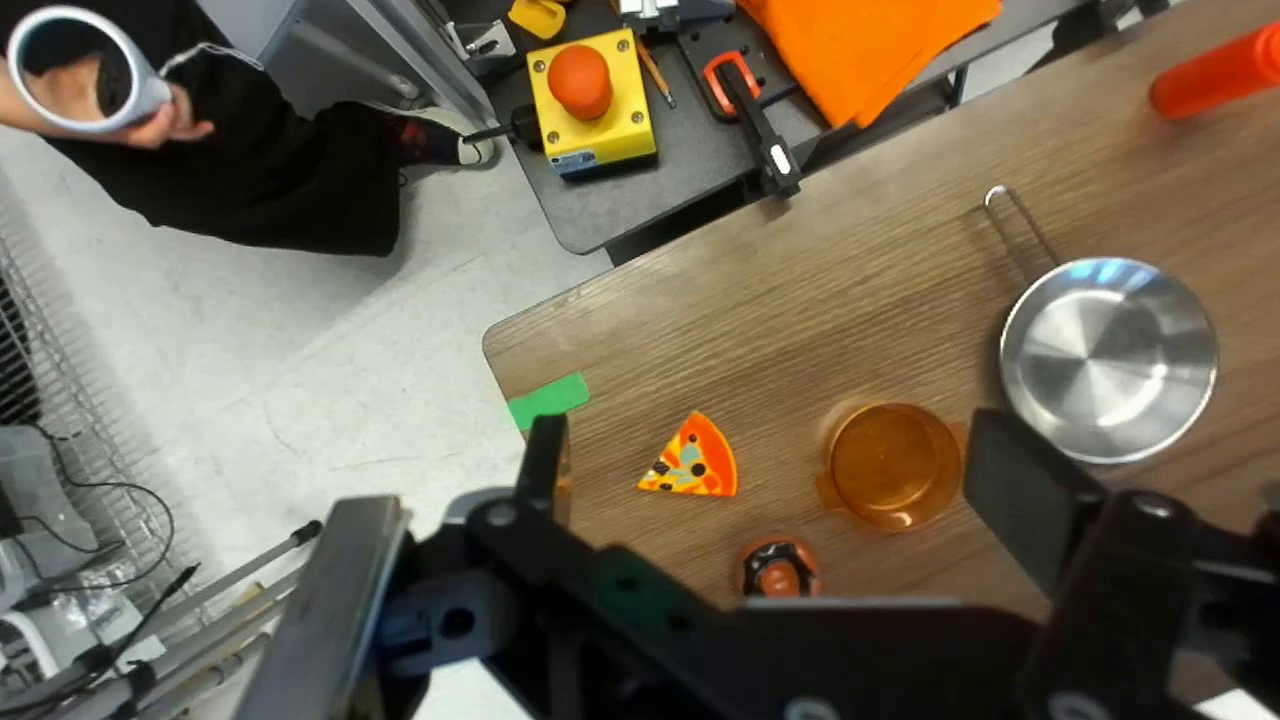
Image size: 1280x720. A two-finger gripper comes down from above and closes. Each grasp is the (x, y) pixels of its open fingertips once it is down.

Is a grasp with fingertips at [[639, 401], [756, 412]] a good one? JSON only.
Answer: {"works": false, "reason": "slips"}

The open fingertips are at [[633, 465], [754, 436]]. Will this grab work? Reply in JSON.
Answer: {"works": false, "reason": "slips"}

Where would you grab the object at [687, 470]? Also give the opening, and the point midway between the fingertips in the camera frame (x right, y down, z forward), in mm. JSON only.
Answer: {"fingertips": [[682, 503], [704, 398]], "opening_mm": 79, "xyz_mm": [40, 67, 532]}

